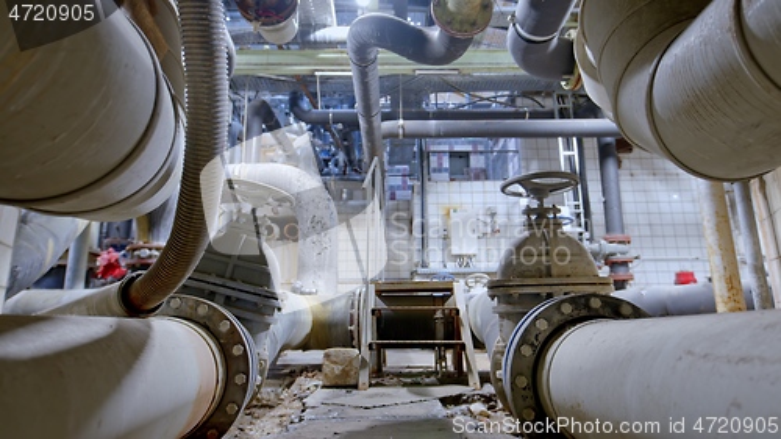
The camera's distance to the vertical pipe at (720,247) comes out to 4.23 meters.
The valve handwheel has a depth from the camera of 3.16 meters.
From the lens, pixel (419,42) is about 4.52 meters away.
Between pixel (727,82) and pixel (63,33), the one that lies farther from the camera is pixel (727,82).
The distance from the valve handwheel at (539,185) to the vertical pipe at (720,247) is 2.01 meters.
